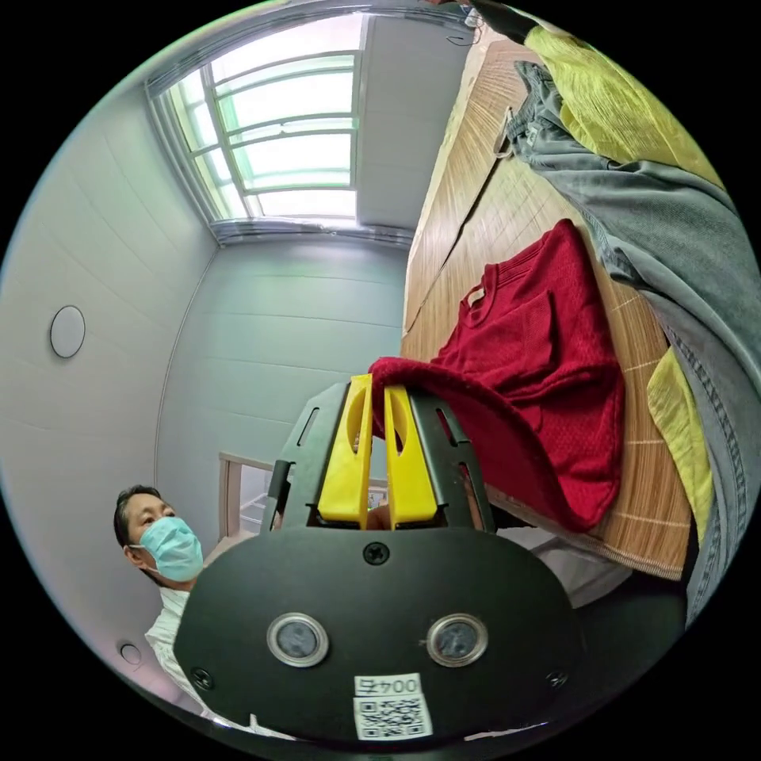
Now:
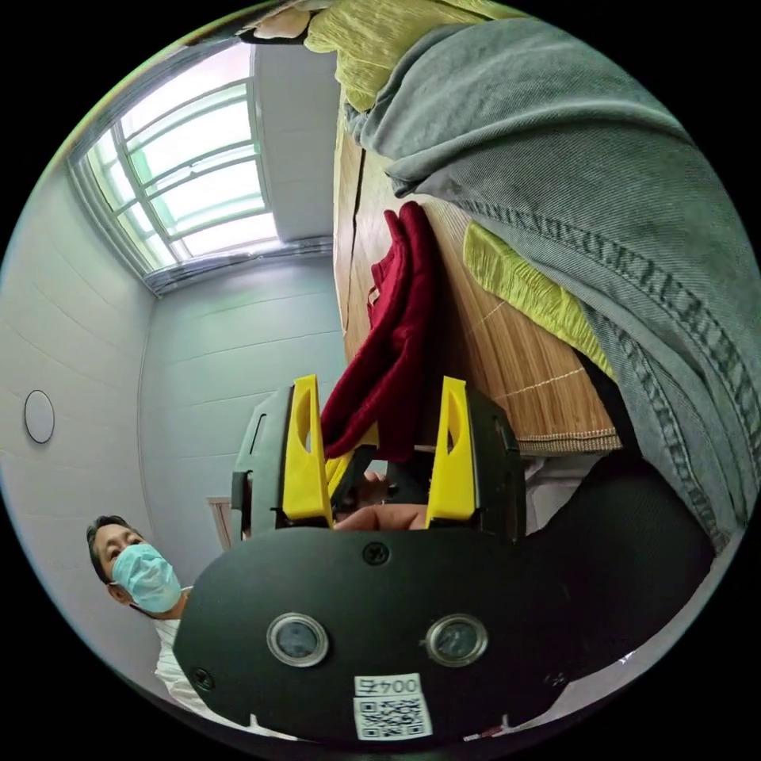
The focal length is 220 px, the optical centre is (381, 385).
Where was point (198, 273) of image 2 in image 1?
[267, 232]
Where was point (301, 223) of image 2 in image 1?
[383, 210]
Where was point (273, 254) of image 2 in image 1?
[347, 233]
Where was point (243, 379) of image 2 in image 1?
[289, 348]
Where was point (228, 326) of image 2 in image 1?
[286, 292]
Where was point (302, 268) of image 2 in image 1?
[373, 254]
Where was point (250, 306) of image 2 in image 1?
[312, 279]
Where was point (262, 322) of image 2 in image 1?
[321, 298]
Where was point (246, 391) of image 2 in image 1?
[289, 361]
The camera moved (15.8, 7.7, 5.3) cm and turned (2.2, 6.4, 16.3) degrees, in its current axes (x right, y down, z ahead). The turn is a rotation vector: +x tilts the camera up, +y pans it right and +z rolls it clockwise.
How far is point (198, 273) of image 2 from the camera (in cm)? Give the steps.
Match in image 1: (267, 232)
Lens distortion: too large to triangulate
Estimated depth ≈ 202.6 cm
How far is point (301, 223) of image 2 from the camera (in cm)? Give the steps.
Match in image 1: (383, 210)
Lens distortion: too large to triangulate
Estimated depth ≈ 212.6 cm
